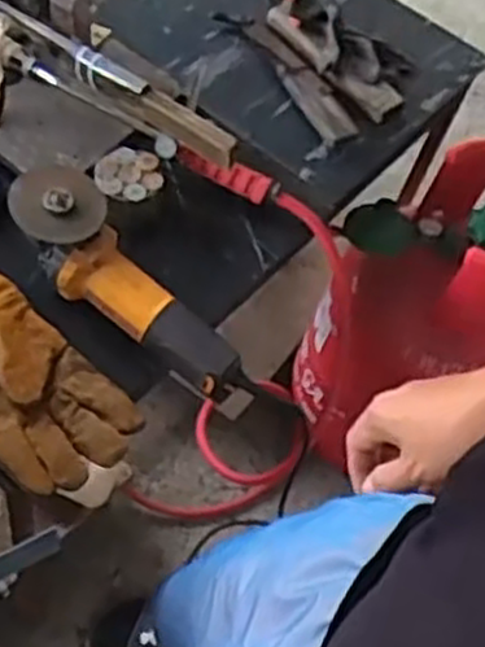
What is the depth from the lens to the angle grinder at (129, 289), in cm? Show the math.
Opposite edges: (25, 173), (219, 402)
Physical size across the line of sight ≈ 30.2 cm
Size in the image = sqrt((219 - 25)^2 + (402 - 173)^2) = 300 px
Focal length ≈ 940 px
Distance = focal length * physical size / size in the image = 940 * 30.2 / 300 = 94.6 cm
